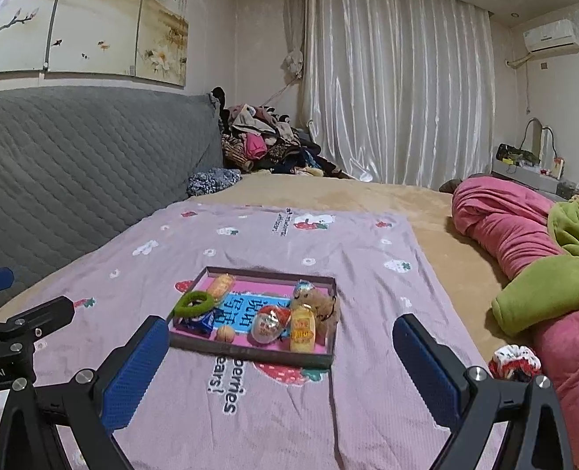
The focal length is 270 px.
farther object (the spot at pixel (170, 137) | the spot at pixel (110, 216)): the spot at pixel (170, 137)
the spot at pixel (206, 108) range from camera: 5.5 ft
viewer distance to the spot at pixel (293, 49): 7.7 ft
